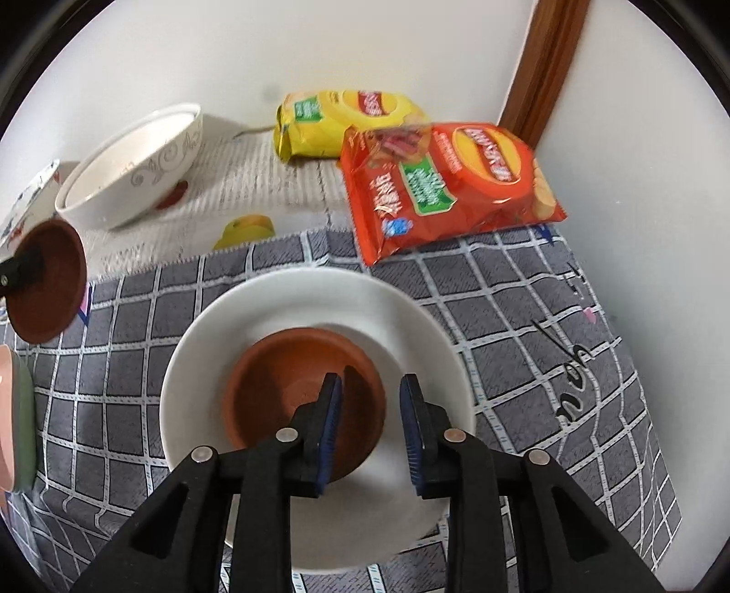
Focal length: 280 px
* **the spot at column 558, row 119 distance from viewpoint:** 0.282 m
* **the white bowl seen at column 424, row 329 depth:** 0.115 m
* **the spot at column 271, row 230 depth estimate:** 0.196 m
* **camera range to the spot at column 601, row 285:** 0.299 m
